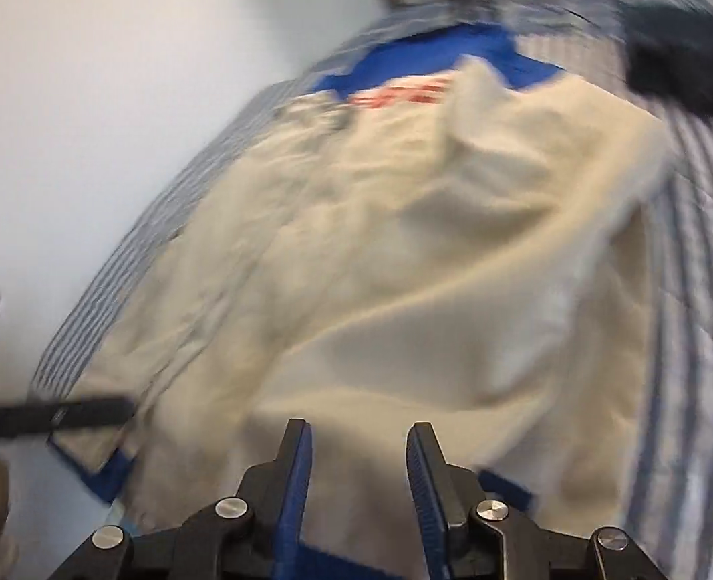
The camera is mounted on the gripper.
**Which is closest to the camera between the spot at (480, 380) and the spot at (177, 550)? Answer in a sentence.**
Looking at the spot at (480, 380) and the spot at (177, 550), the camera sits closer to the spot at (177, 550).

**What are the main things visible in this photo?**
Cream garment with blue trim, striped fabric, black gripper fingers

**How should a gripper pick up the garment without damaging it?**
Pinch a raised fold of the fabric gently and lift it slowly to avoid pulling or snagging it.

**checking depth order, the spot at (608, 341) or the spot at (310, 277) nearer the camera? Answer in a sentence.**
Comparing the spot at (608, 341) with the spot at (310, 277), the nearer to the camera is the spot at (608, 341).

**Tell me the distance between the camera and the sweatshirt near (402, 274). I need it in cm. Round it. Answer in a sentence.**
The camera depth at the sweatshirt near (402, 274) is 28cm.

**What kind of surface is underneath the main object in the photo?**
It is lying on striped fabric that looks like bedding, next to a pale wall.

